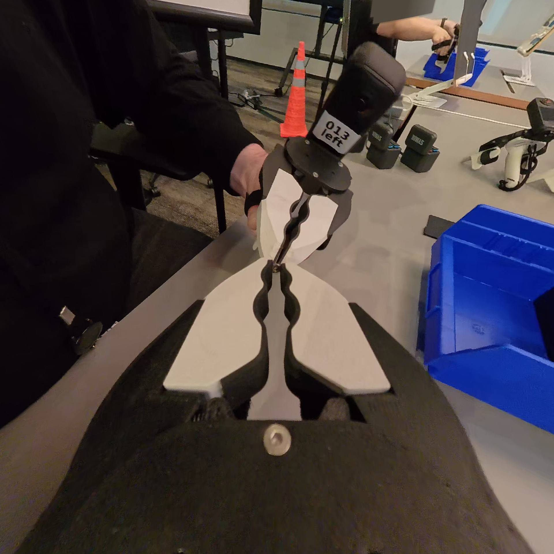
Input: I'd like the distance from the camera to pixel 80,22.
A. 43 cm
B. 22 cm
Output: B
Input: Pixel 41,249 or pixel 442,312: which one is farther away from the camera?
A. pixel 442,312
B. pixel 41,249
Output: A
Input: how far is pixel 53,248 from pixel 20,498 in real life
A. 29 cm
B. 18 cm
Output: B
